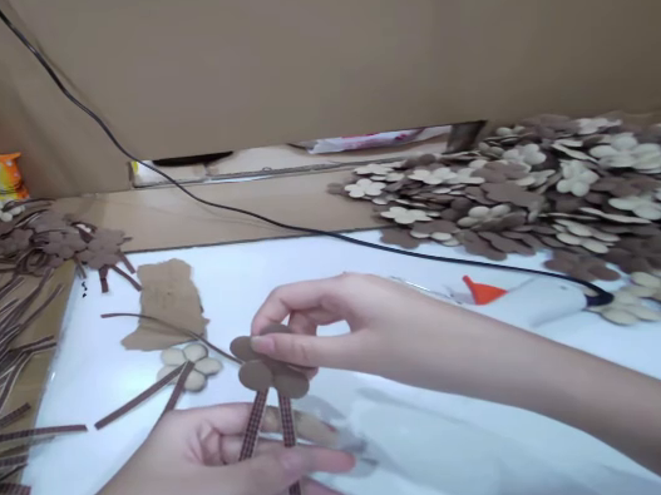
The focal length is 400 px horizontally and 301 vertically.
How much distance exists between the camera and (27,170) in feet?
1.450

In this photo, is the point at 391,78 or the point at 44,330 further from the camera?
the point at 391,78

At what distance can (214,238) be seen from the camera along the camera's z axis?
0.441 m

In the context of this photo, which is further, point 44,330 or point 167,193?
point 167,193

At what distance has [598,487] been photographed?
300 mm

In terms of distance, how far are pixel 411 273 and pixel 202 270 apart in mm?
192

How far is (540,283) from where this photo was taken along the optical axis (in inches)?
15.95

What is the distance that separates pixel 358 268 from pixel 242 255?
4.35 inches

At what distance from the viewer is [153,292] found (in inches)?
14.27

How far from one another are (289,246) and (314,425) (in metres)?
0.239

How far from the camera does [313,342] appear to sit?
0.217 metres

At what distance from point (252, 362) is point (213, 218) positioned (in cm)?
28.3

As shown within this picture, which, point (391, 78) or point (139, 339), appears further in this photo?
point (391, 78)

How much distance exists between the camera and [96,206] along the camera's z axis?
476 millimetres

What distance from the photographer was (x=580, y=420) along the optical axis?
0.669ft

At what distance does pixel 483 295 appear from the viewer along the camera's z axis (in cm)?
39.2

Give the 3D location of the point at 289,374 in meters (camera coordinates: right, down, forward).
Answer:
(-0.024, 0.087, 0.232)

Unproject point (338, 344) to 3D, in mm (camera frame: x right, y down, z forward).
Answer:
(0, 59, 214)

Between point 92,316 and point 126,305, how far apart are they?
34mm

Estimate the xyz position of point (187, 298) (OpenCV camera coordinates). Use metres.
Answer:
(-0.127, 0.065, 0.359)

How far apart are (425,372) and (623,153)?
0.462 meters
